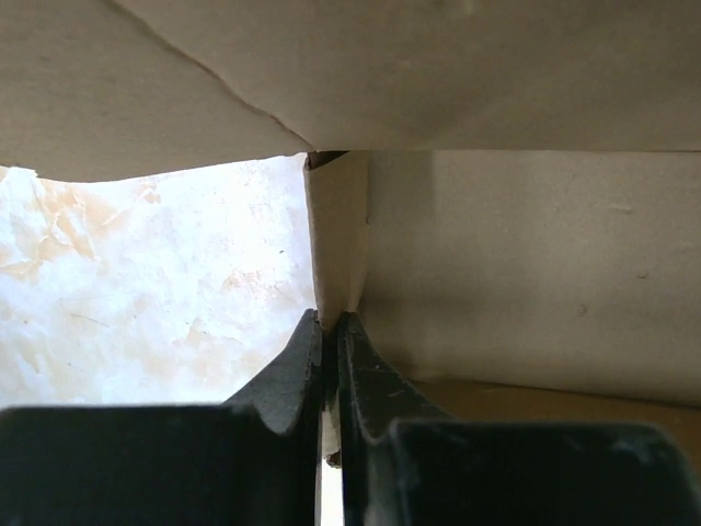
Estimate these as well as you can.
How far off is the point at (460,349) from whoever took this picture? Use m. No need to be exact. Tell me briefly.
The point at (460,349) appears at a camera distance of 0.18 meters.
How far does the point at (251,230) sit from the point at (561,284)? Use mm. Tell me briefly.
The straight-line distance between the point at (561,284) and the point at (251,230) is 111 millimeters.
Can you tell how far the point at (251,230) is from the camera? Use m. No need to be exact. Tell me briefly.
The camera is separated from the point at (251,230) by 0.18 meters.
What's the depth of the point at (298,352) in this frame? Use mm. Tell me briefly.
The point at (298,352) is at a depth of 106 millimeters.
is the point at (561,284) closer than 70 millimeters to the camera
No.
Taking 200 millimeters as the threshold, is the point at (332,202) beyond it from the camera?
No.
